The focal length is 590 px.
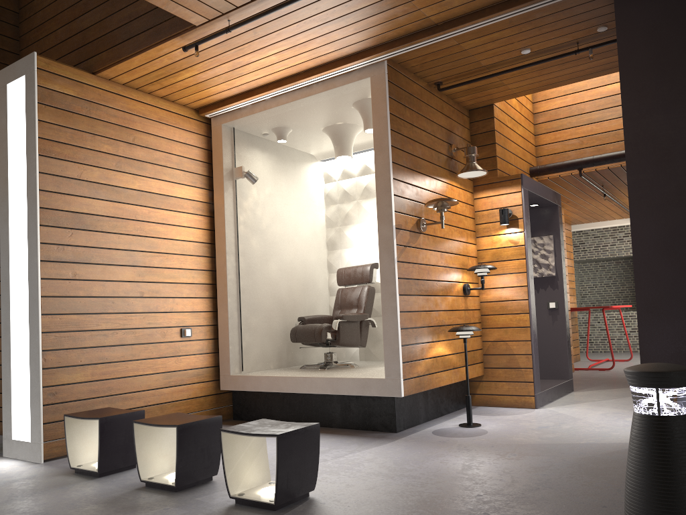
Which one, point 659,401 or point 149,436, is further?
point 149,436

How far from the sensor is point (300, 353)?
659 cm

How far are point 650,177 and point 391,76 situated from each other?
7.06 ft

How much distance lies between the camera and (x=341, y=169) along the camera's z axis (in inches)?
277

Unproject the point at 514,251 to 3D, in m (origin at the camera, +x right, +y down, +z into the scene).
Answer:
(1.70, -0.35, 5.90)

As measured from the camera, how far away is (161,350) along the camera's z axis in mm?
5278

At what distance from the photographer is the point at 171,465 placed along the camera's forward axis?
376 cm

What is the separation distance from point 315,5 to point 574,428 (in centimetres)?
371

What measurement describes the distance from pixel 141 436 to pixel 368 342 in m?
3.53

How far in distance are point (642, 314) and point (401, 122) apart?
2.40 m

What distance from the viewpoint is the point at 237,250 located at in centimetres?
587

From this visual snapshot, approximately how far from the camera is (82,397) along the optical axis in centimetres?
463

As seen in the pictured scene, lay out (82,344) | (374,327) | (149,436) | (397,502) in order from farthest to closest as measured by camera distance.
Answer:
(374,327), (82,344), (149,436), (397,502)

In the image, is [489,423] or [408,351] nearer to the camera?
[408,351]

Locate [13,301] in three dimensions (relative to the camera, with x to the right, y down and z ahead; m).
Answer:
(-2.56, 0.11, 4.61)

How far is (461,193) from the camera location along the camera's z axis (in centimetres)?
589

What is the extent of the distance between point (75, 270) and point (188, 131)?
185 cm

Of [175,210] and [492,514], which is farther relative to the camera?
[175,210]

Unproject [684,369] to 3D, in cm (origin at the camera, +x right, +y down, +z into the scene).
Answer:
(142, 34, 247)

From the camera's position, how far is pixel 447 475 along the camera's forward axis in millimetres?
3503

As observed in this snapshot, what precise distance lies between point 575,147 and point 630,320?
6811 mm

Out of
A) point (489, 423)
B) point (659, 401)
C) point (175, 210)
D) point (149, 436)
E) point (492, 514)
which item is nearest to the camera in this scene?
point (659, 401)

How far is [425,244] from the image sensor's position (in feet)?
16.9
